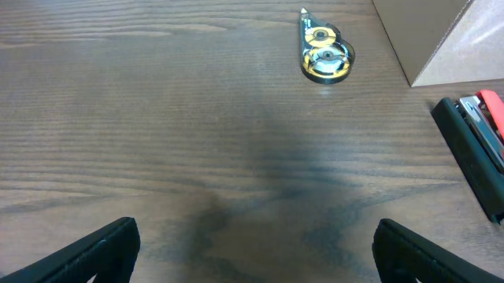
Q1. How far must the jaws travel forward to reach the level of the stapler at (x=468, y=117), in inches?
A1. 4.0

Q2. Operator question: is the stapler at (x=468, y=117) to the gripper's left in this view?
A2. No.

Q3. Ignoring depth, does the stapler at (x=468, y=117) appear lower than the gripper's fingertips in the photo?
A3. No.

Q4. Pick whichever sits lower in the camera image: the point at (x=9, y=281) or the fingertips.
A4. The point at (x=9, y=281).

